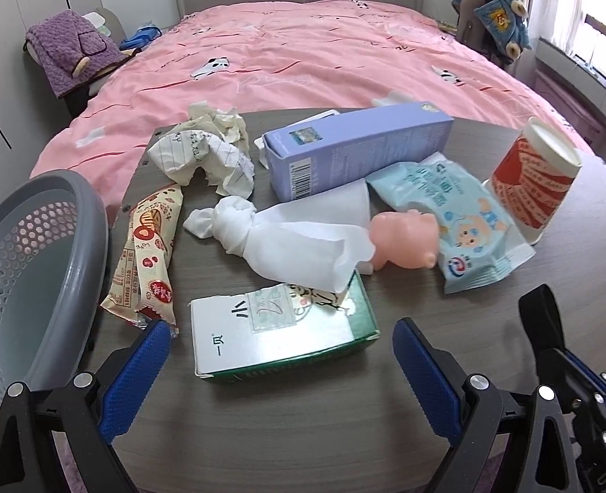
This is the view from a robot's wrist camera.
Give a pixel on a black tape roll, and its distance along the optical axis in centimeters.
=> no black tape roll in view
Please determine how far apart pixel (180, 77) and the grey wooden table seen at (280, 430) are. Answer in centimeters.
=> 67.6
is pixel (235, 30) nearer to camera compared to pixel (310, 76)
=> no
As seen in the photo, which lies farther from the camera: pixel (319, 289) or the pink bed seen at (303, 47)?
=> pink bed seen at (303, 47)
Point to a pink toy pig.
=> (403, 238)
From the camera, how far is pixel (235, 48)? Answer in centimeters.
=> 59.6
